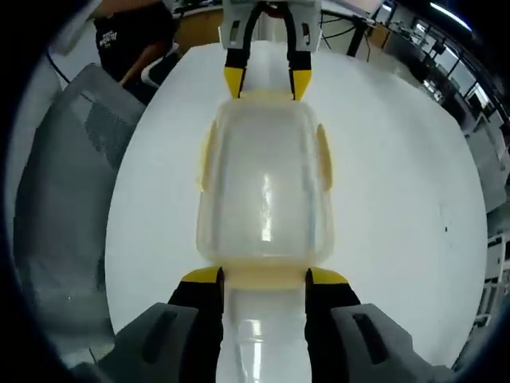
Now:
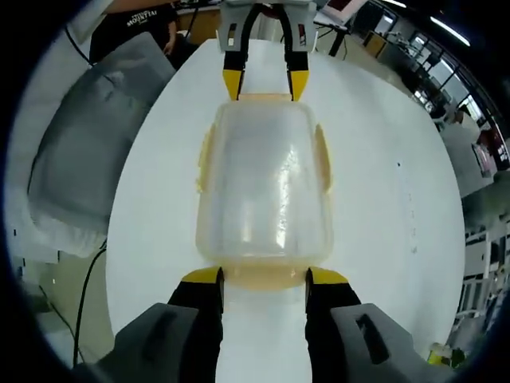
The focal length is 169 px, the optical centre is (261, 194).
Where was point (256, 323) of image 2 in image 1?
out of view
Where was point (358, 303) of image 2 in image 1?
on the gripper
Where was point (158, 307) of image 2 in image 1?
on the gripper
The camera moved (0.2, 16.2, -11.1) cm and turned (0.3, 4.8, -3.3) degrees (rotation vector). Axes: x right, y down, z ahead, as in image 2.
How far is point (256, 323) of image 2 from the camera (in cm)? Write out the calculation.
Same point in image 1: out of view, so can't triangulate
Depth ≈ 18.4 cm
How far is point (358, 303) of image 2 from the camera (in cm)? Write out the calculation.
Same point in image 1: it moves with the camera, so can't triangulate
Depth ≈ 5.9 cm
